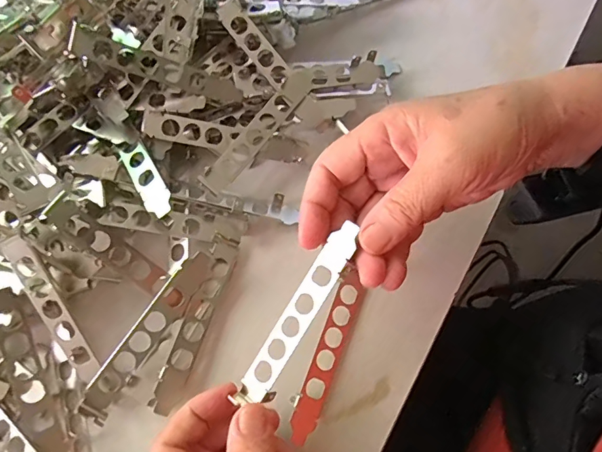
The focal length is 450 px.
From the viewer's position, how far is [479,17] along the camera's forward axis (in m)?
0.380

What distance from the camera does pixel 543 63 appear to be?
14.28 inches

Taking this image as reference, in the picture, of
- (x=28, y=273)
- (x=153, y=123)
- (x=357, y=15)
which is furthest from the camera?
(x=357, y=15)

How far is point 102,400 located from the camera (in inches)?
11.37

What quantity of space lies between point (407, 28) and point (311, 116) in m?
0.124

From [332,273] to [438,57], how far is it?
0.227 meters

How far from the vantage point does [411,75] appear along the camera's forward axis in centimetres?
37.2

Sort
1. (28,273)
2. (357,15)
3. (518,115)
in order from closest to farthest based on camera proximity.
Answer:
(518,115) < (28,273) < (357,15)

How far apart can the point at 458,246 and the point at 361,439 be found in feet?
0.497

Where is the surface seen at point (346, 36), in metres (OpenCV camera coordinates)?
(0.039, -0.162, 0.385)

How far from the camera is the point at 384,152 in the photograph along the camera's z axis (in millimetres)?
257

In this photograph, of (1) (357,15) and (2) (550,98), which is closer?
(2) (550,98)

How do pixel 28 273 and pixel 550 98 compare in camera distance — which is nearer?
pixel 550 98

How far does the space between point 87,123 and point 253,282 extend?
0.543 feet

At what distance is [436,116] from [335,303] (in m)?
0.140

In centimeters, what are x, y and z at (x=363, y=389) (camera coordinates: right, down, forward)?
(4.1, 10.9, 29.8)

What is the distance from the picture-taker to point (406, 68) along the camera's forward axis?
1.226ft

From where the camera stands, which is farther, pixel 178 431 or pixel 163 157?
pixel 163 157

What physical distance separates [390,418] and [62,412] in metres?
0.213

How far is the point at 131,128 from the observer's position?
1.056ft

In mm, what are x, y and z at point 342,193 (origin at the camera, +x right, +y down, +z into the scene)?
(25, -20, 277)

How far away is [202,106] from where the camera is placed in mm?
331

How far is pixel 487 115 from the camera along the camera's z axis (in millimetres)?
232
